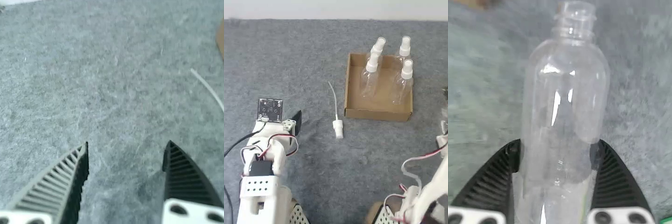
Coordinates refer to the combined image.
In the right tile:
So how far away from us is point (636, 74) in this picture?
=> roughly 21 centimetres
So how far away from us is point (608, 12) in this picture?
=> roughly 20 centimetres
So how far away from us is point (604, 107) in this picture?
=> roughly 20 centimetres
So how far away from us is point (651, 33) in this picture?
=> roughly 21 centimetres
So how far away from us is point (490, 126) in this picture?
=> roughly 19 centimetres
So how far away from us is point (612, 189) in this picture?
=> roughly 9 centimetres
